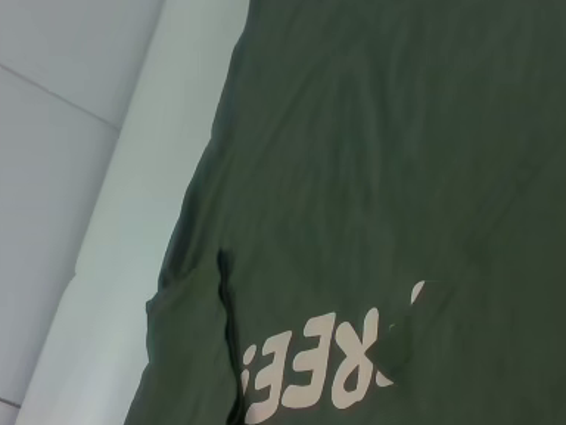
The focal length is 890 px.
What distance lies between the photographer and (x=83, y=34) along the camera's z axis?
117.9cm

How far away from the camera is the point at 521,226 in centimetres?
37.1

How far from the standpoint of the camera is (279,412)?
474mm

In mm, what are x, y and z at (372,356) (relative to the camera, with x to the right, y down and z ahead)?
(42, 68, 422)

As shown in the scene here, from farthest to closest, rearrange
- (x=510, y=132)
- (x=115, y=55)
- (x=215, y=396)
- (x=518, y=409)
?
(x=115, y=55), (x=215, y=396), (x=510, y=132), (x=518, y=409)

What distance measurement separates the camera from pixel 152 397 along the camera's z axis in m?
0.618

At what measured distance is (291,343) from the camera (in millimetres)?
496

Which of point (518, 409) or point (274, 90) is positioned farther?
point (274, 90)

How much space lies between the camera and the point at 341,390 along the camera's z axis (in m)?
0.432

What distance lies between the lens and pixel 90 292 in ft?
3.043

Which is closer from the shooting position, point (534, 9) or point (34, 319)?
point (534, 9)

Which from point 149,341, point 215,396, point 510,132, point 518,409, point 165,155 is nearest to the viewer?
point 518,409

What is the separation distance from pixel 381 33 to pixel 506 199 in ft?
0.730

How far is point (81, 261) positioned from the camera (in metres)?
1.020

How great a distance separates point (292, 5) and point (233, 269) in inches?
10.44

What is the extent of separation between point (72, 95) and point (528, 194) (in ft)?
2.836

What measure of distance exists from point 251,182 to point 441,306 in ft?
0.941

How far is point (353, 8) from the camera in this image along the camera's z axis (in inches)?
25.27

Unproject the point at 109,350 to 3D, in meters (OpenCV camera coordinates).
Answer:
(-0.152, 0.121, 0.779)

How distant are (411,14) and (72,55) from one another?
2.324 ft

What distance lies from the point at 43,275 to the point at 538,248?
0.795 m

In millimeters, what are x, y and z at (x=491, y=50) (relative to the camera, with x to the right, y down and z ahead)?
(104, -81, 454)

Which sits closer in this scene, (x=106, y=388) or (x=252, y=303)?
(x=252, y=303)
